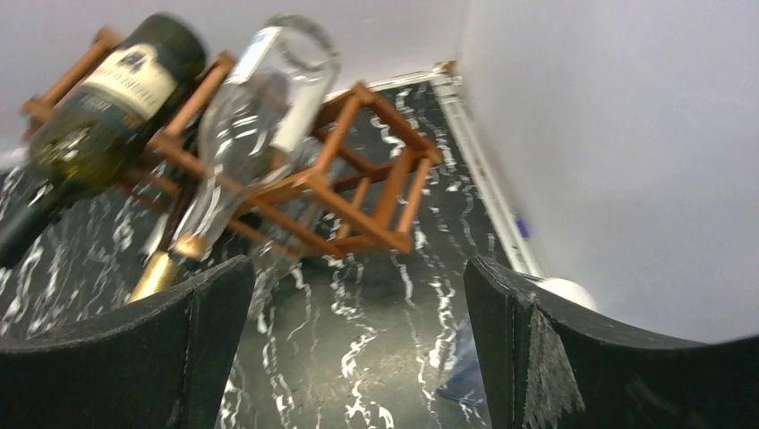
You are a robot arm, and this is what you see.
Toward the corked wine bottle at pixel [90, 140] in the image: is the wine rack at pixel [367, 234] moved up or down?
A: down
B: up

B: up

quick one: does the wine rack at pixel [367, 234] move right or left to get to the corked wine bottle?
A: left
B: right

A: left

